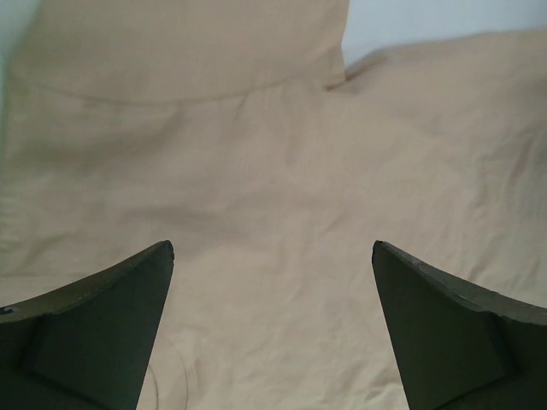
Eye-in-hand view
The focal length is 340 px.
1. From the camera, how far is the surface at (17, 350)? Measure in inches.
Maybe 2.4 inches.
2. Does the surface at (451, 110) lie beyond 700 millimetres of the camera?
Nope
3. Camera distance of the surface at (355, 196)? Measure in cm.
It's roughly 30.7 centimetres from the lens.
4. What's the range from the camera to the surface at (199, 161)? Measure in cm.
About 25.3 centimetres.
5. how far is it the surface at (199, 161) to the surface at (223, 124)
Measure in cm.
Straight line: 3.4 centimetres.
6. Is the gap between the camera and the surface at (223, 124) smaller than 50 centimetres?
Yep
